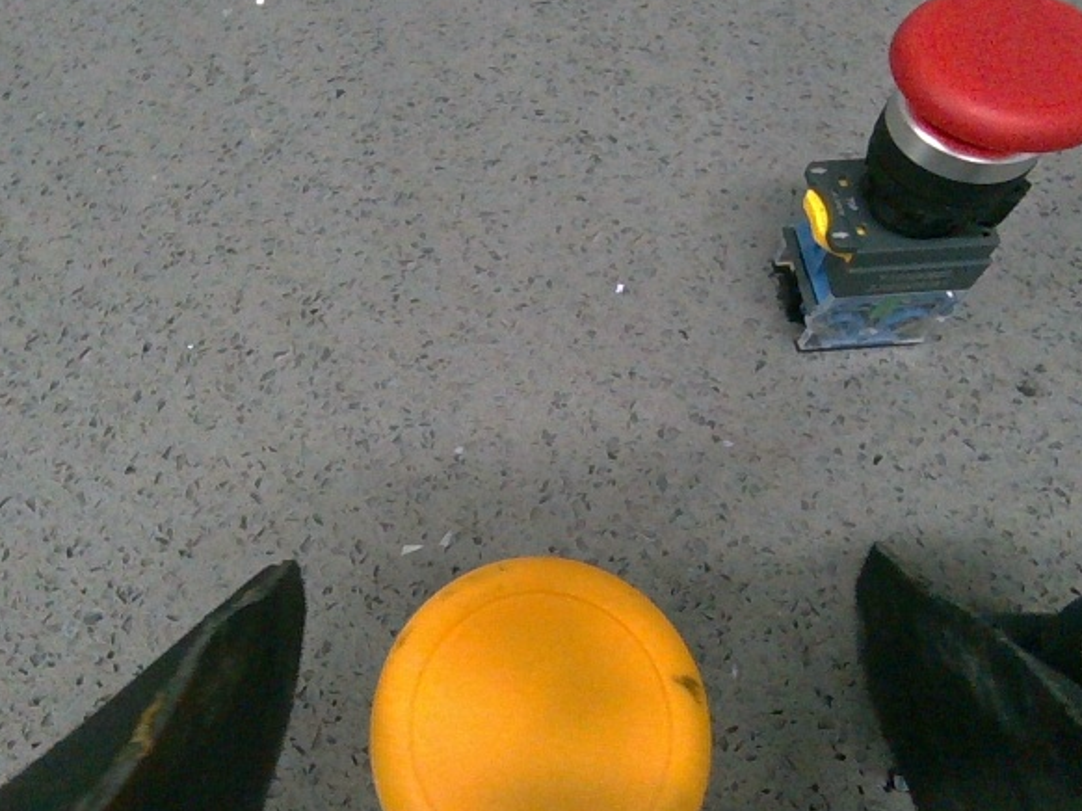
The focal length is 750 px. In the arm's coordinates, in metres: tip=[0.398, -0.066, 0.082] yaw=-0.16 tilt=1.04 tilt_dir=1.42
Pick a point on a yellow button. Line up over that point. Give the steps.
Yellow button: at (541, 715)
Spot straight below the gripper: (564, 578)
Error right in the picture ≈ -0.004 m
Error up in the picture ≈ -0.020 m
Picture right, in the arm's axes = (cos(yaw), sin(yaw)) = (cos(-0.16), sin(-0.16)) = (0.987, -0.159)
Picture up, in the arm's axes = (-sin(yaw), cos(yaw)) = (0.159, 0.987)
Move = error right * picture right + error up * picture up = -0.004 * (0.987, -0.159) + (-0.020) * (0.159, 0.987) = (-0.007, -0.019) m
Target = tip + move = (0.398, -0.066) + (-0.007, -0.019) = (0.391, -0.085) m
Length of the move = sqrt((-0.007)^2 + (-0.019)^2) = 0.02025 m
Already lined up (within 0.02 m)? 0.02025 >= 0.02, so no
